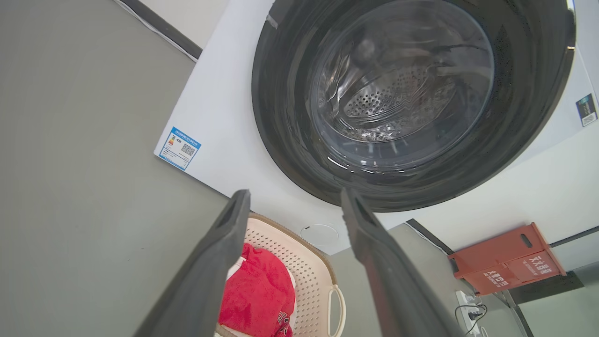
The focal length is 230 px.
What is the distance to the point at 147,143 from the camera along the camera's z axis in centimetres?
58.3

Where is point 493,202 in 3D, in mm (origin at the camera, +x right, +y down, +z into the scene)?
(1057, 222, 1205)

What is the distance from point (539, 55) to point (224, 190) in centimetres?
66.2

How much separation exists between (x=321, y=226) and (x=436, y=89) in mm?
442

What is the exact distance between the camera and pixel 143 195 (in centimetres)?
50.6

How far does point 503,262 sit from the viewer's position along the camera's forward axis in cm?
130.5

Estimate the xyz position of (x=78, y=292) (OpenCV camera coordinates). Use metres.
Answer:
(-0.354, 0.212, 0.352)

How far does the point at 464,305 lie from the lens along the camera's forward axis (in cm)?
110.3

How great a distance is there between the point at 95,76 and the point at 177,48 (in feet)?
1.221

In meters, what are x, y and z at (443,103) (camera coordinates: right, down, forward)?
(0.278, -0.111, 0.430)

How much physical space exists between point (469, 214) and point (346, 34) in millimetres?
1387

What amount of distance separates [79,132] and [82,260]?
0.284 meters

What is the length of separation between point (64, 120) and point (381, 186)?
71.1 centimetres

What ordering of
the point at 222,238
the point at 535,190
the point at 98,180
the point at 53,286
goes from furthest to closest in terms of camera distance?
the point at 535,190 > the point at 98,180 > the point at 53,286 > the point at 222,238

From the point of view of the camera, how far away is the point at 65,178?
1.411 ft

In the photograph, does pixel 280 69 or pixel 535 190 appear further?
pixel 535 190

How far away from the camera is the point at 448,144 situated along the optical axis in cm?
44.0

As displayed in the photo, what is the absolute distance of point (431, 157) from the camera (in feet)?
1.505

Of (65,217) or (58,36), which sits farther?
(58,36)

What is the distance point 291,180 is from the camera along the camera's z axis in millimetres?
523

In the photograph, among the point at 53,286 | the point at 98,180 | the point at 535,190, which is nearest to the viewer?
the point at 53,286

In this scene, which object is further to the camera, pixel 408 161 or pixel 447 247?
pixel 447 247

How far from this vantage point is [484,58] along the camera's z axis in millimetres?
350
